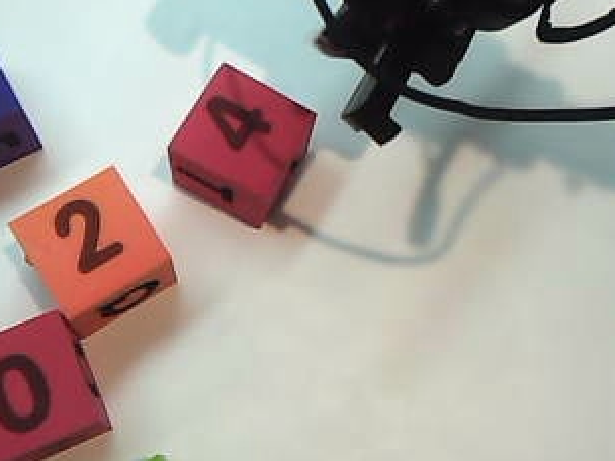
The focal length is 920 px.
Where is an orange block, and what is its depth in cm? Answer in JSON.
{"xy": [90, 243], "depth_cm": 39.3}
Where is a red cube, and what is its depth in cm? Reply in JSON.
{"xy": [19, 385], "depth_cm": 37.3}
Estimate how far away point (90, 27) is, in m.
0.480
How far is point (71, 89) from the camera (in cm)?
46.8
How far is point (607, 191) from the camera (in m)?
0.484
